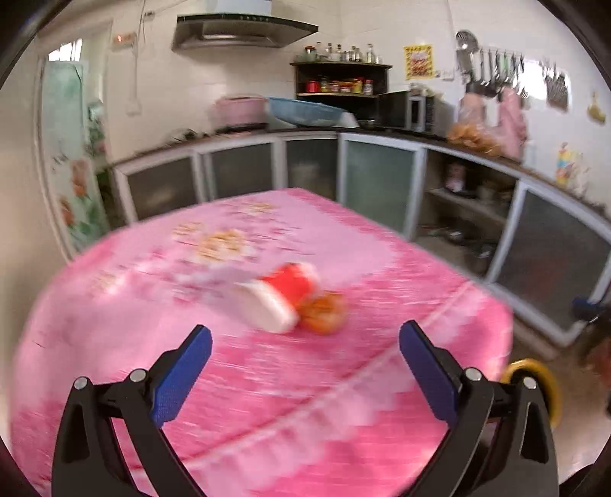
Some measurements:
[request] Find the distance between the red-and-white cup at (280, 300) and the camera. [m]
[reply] 0.250m
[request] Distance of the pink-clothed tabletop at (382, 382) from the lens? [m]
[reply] 0.208m
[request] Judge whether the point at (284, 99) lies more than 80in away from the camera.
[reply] no
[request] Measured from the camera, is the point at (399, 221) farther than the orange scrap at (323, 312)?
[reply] yes
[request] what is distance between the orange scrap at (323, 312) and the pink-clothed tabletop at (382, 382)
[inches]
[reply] 4.3in
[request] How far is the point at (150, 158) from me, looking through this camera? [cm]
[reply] 88.2cm
